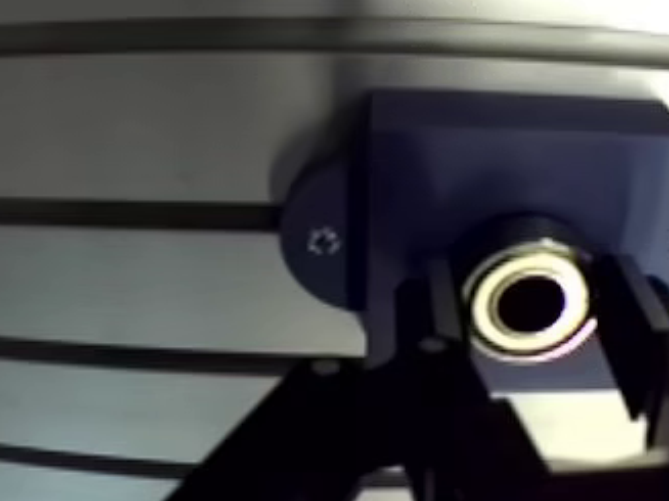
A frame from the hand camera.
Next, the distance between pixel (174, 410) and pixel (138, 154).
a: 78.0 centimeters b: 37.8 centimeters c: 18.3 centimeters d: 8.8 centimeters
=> d
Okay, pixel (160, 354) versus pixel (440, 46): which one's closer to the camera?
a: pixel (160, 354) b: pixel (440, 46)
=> b
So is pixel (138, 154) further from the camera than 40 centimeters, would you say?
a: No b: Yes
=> a
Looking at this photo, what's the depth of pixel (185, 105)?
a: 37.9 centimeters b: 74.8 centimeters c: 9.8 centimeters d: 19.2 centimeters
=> d
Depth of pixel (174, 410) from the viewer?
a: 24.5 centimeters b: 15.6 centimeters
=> a
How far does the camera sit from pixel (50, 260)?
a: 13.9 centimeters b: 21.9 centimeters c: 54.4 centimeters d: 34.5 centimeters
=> b
